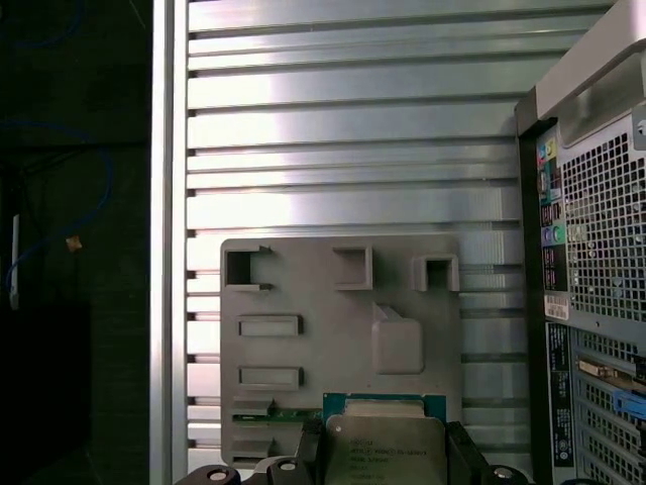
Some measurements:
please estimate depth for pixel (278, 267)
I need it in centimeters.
I'd say 37.0cm.

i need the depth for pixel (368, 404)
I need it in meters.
It's about 0.137m away.

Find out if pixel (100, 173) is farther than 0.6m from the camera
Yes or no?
yes

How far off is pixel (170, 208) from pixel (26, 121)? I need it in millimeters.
roughly 1275mm

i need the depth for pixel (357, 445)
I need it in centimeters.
That's 12.8cm.

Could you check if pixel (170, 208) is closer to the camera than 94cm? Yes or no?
yes

